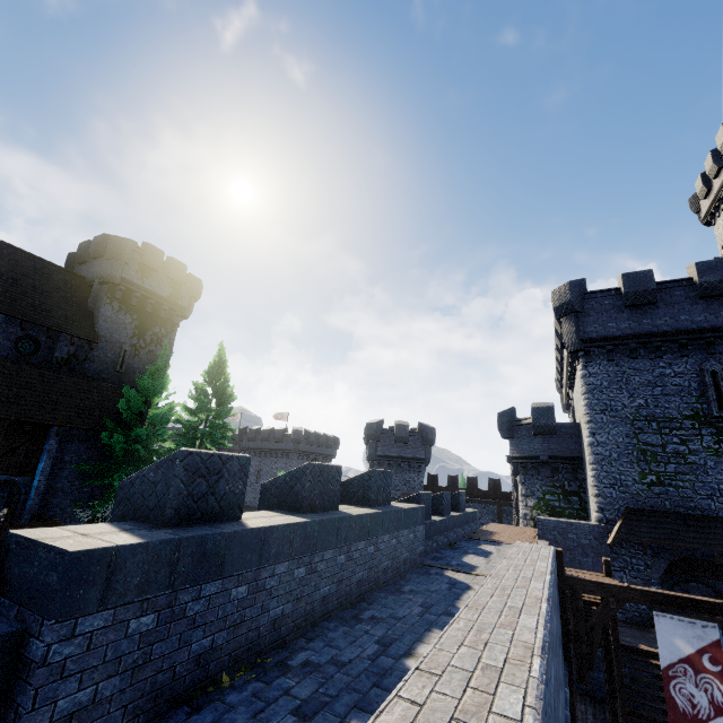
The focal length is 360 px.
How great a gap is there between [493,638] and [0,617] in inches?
183

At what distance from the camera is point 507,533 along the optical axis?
62.8 feet

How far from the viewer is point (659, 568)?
15.9 meters

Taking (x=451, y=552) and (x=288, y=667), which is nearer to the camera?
(x=288, y=667)

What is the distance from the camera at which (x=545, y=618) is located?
4.34 m

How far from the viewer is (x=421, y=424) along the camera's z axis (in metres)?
36.3

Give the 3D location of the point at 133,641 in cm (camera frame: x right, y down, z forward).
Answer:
(-226, 278, 359)

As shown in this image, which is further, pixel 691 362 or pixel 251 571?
pixel 691 362

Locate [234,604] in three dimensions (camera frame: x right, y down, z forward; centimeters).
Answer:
(-165, 317, 470)

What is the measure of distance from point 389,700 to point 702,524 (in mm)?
20029

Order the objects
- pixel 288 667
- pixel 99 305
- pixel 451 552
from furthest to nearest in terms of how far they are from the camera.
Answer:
pixel 99 305, pixel 451 552, pixel 288 667

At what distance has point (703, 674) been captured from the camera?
762cm

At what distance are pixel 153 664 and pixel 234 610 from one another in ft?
3.56

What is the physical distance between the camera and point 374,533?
27.3ft

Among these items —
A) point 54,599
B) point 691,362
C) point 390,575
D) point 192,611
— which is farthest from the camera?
point 691,362

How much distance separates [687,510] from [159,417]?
2741cm

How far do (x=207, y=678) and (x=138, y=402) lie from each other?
20.9 meters

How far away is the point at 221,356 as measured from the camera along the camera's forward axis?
95.2 ft

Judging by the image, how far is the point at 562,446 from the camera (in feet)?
74.8

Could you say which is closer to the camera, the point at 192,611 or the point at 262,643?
the point at 192,611

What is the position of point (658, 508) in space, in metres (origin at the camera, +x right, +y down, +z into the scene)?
(13.59, 6.75, 16.56)

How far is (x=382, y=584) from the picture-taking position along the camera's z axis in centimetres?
849

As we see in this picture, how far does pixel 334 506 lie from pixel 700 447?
1817 centimetres
